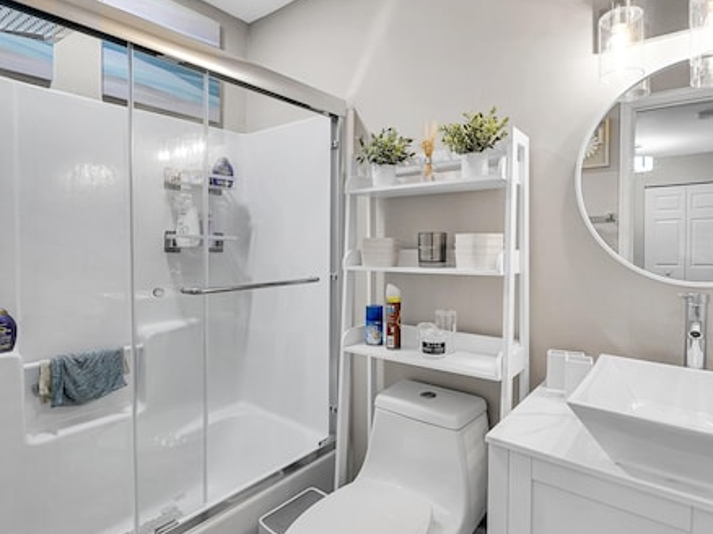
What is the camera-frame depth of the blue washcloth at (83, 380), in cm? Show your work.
Edges: (49, 384), (126, 372)
True size across the view ≈ 32.1 cm
Size in the image = sqrt((126 - 49)^2 + (384 - 372)^2) = 78 px
Focal length ≈ 420 px
Depth = focal length * true size / size in the image = 420 * 32.1 / 78 = 172.8 cm
